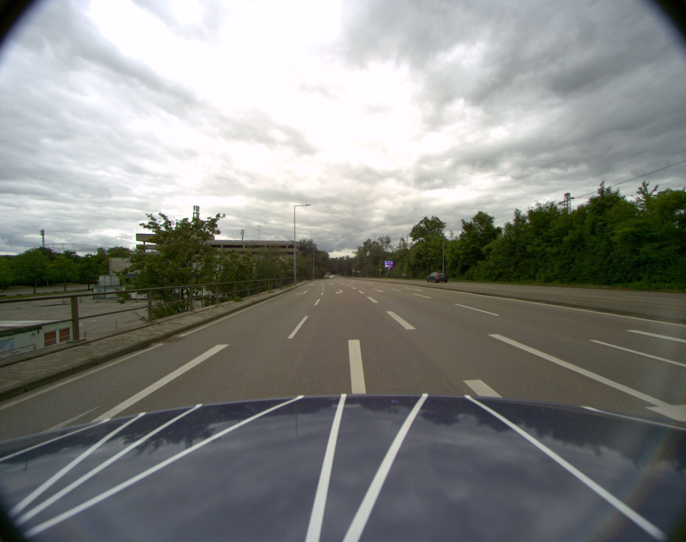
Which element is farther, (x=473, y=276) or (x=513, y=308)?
(x=473, y=276)

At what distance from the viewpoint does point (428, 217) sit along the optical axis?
50391 millimetres

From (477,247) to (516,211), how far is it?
706cm

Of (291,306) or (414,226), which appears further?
(414,226)

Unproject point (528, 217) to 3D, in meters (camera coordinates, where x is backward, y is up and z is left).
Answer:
(-23.96, 5.53, -18.32)

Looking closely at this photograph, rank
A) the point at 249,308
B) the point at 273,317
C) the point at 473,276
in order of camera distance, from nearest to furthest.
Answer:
the point at 273,317 → the point at 249,308 → the point at 473,276

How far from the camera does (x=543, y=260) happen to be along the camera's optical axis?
21.7 meters

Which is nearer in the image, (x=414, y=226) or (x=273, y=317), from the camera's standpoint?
(x=273, y=317)

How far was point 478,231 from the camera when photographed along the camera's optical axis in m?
33.4

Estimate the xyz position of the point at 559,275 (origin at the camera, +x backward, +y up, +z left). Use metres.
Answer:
(-20.20, -0.15, -18.05)

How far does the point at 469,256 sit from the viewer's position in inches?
1317

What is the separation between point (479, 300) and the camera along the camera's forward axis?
12548 millimetres

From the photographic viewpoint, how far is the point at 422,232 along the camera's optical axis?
50.9 meters

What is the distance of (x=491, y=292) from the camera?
1539cm

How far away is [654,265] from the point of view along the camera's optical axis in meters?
14.4

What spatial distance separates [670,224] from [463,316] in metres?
16.1

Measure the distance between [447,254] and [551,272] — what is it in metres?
16.3

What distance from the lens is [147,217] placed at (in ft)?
45.5

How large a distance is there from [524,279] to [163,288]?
1185 inches

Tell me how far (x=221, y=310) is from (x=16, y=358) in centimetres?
1701

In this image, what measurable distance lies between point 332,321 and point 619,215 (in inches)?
882

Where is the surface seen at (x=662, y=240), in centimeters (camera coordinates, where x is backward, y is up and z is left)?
(-1450, 198, -1912)

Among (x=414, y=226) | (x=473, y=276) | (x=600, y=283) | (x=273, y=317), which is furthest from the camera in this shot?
(x=414, y=226)
